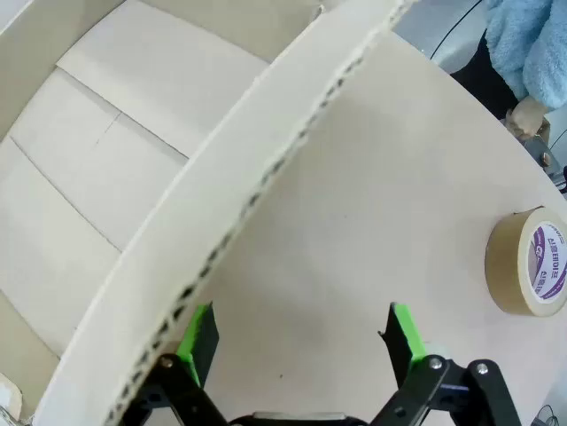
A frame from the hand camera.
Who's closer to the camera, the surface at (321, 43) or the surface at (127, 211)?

surface at (321, 43)

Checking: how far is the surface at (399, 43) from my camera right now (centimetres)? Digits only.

30.9

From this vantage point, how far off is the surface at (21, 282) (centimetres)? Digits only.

22.5

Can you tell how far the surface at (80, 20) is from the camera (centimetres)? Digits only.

24.6

